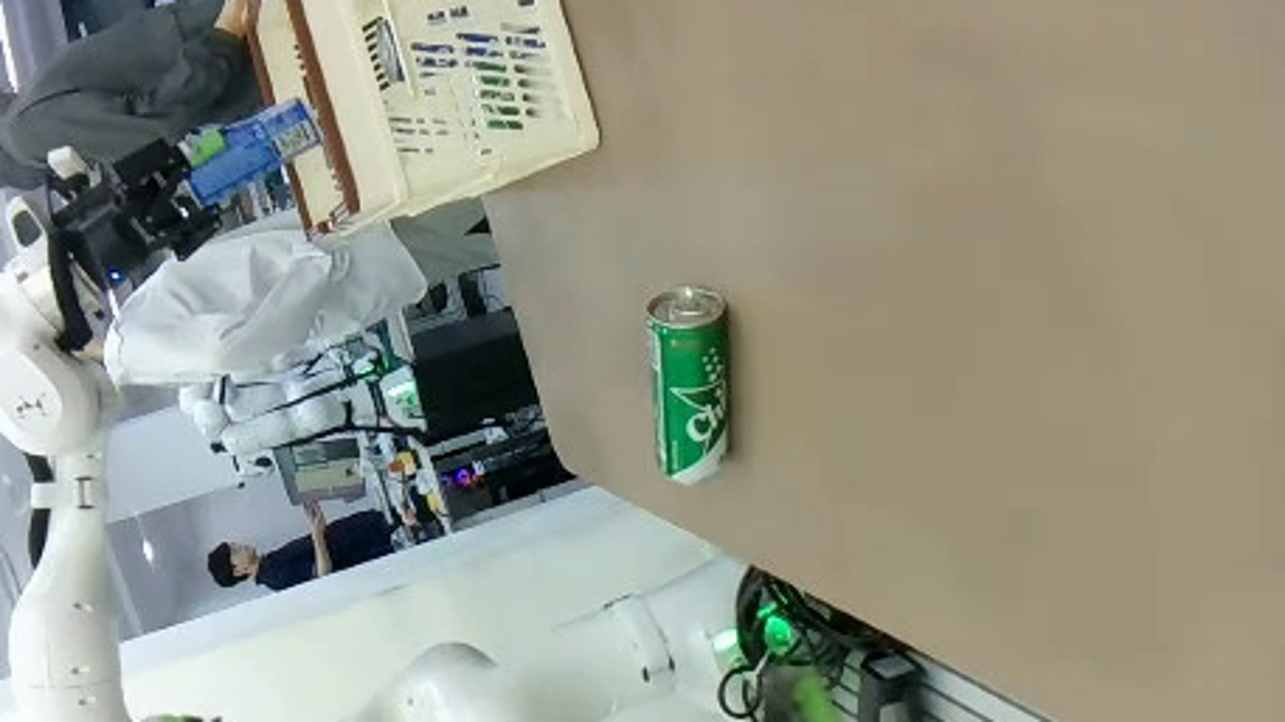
Input: Longest side of the can at (690, 335) — how long, in inches?
Output: 5.4 inches
Input: The can at (690, 335) — how wide is it in reality, in inches?
Output: 2.0 inches
